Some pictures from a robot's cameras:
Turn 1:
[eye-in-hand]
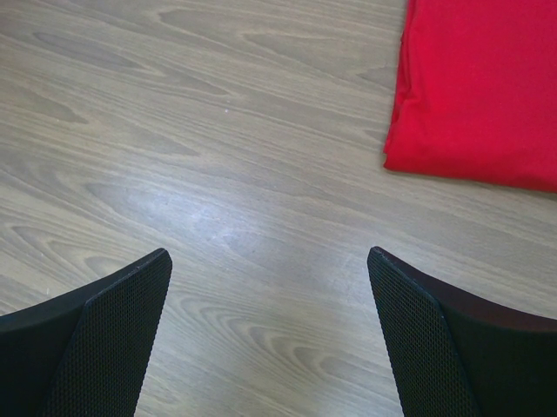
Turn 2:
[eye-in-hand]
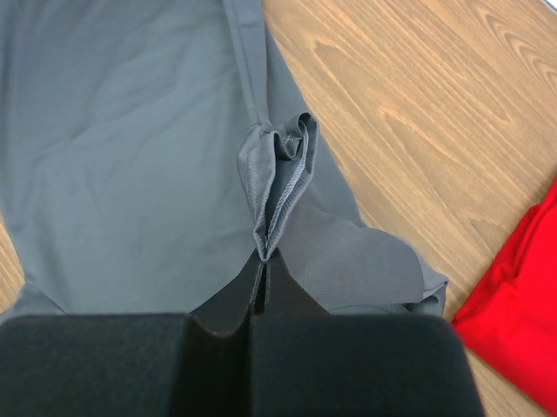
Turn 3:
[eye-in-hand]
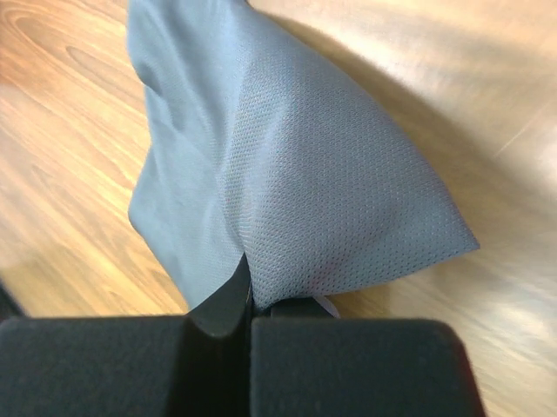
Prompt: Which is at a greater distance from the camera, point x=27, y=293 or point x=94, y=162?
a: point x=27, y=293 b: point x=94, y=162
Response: a

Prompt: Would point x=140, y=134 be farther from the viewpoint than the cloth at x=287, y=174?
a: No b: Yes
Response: b

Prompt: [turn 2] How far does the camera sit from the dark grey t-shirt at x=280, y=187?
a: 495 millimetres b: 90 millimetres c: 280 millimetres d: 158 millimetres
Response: d

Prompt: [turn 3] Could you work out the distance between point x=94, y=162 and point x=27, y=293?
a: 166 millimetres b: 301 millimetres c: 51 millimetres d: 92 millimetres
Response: b

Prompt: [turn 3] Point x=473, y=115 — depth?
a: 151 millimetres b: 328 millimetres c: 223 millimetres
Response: a

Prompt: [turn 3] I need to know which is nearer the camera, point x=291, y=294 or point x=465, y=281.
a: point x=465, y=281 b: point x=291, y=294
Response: b

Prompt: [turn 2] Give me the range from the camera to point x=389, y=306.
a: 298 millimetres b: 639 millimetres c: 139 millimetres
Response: a

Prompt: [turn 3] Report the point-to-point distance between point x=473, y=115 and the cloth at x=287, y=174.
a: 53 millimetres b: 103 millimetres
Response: b

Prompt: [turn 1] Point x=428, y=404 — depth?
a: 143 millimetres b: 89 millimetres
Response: b

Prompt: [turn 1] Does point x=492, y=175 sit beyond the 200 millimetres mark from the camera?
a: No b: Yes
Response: b

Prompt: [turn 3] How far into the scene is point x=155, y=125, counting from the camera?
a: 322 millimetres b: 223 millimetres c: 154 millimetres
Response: b

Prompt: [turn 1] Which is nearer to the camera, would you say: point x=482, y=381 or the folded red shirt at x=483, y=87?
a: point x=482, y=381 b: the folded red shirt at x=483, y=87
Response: a

